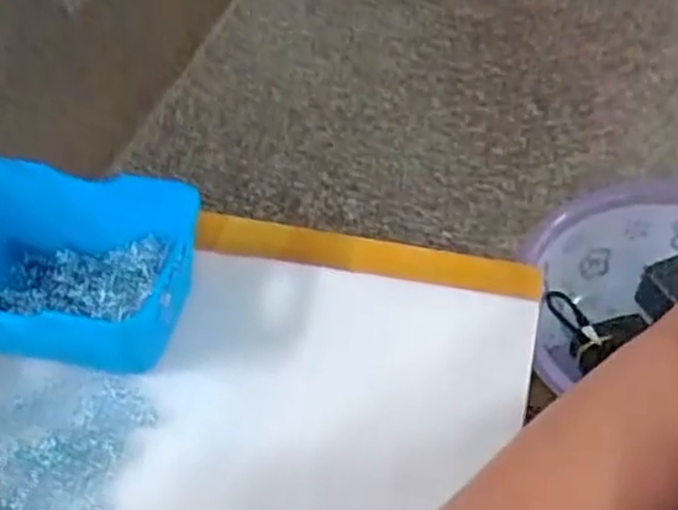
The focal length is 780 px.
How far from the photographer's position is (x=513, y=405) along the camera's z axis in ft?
1.394

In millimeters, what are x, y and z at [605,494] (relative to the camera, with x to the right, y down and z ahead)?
(111, 99, 318)

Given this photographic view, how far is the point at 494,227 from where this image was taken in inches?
45.44

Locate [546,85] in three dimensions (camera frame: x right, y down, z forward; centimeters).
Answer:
(36.3, -29.4, 140.4)

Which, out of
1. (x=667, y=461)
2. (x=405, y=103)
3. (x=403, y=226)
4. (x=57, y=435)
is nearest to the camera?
(x=667, y=461)

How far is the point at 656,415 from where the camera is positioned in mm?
325

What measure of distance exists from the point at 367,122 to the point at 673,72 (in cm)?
60.5

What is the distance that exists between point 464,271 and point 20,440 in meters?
0.284

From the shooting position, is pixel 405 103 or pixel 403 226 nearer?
pixel 403 226

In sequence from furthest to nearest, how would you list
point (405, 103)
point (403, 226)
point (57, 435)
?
1. point (405, 103)
2. point (403, 226)
3. point (57, 435)

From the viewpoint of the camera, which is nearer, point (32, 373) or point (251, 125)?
point (32, 373)

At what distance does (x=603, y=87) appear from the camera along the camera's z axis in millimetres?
1426

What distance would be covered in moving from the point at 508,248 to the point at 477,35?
0.413 metres

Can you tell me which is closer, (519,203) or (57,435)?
(57,435)

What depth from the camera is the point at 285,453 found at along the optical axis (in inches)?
16.14

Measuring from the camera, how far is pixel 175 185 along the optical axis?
1.478 ft

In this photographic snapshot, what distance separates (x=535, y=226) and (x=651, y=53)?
1.540ft

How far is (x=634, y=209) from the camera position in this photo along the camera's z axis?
2.620 feet

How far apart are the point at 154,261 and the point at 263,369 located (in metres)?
0.089

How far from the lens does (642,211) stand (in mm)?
798

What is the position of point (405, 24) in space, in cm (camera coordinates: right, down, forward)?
(11.3, -38.9, 136.6)

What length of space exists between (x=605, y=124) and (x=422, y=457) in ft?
3.288

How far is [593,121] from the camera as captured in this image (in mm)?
1288
